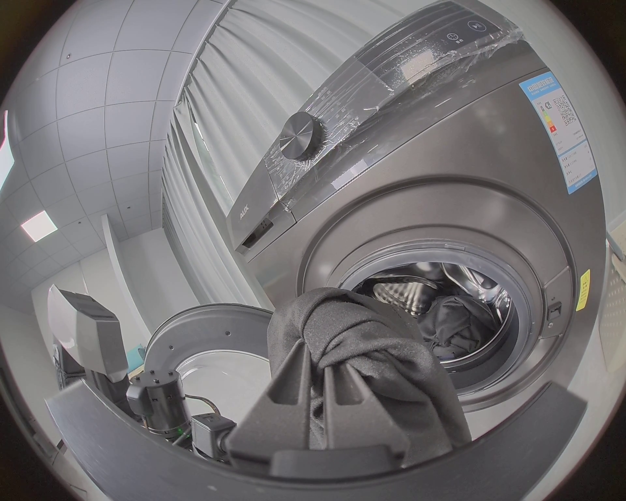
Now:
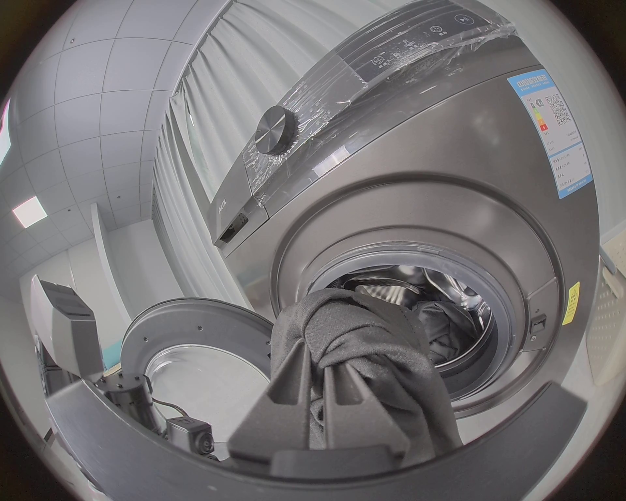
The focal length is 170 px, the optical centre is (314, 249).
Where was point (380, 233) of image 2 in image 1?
[408, 232]
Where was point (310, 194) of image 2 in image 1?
[339, 198]
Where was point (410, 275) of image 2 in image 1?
[428, 271]
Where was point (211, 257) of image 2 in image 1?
[226, 264]
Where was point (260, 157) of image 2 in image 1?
[285, 163]
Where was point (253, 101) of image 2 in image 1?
[259, 108]
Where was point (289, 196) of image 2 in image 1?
[317, 201]
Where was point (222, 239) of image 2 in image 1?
[244, 244]
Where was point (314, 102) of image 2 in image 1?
[339, 108]
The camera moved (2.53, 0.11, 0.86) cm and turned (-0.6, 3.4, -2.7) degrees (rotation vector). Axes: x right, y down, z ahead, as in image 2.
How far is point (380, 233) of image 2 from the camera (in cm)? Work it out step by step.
In image 1: (408, 232)
Lens distortion: too large to triangulate
Depth by eye ≈ 17.4 cm
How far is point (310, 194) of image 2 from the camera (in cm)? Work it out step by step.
In image 1: (339, 198)
Lens distortion: small
With the camera's turn undone = (339, 198) rotated by (0.6, -3.4, 2.7) degrees = (331, 197)
Parallax in x = 331 − 310 = 21 px
Pixels from centre = 331 − 314 = 17 px
Depth = (focal length × move right − pixels from centre × move ahead) ÷ parallax = (170 × 2.53 − 17 × 0.86) ÷ 21 = (430.1 − 14.62) ÷ 21 = 415.48 ÷ 21 = 19.8 cm
